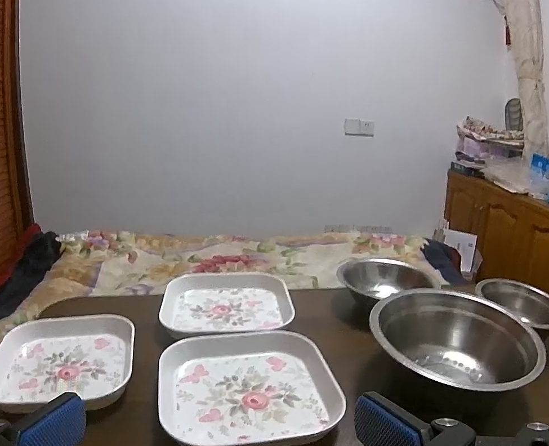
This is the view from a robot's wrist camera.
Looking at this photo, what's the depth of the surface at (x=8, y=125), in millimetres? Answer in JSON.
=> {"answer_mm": 1135}
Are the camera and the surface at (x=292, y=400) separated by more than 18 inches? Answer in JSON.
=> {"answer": false}
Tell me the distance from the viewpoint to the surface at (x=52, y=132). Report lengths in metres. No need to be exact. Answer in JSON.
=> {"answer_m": 2.05}
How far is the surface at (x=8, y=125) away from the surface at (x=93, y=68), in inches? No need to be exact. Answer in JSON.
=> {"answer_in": 40}
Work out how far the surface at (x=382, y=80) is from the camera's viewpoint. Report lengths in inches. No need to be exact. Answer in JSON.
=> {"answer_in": 88}
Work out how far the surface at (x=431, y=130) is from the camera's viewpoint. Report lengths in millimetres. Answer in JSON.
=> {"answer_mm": 2320}
